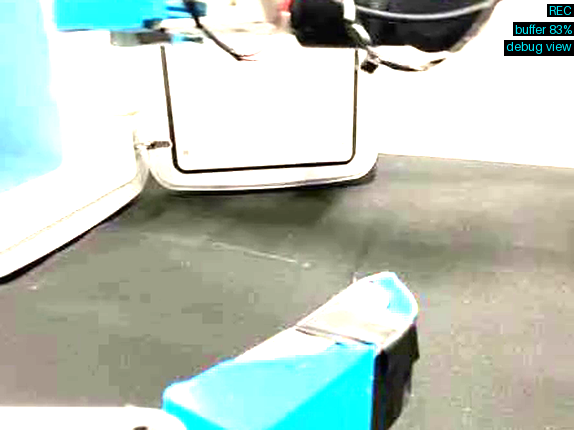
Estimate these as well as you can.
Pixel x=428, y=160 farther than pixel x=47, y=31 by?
6.0 inches
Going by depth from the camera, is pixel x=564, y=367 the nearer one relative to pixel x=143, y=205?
Yes
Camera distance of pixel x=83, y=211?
22.6 inches
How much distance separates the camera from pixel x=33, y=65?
25.8 inches
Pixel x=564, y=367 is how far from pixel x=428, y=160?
17.9 inches
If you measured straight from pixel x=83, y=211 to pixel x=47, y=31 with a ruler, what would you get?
8.2 inches
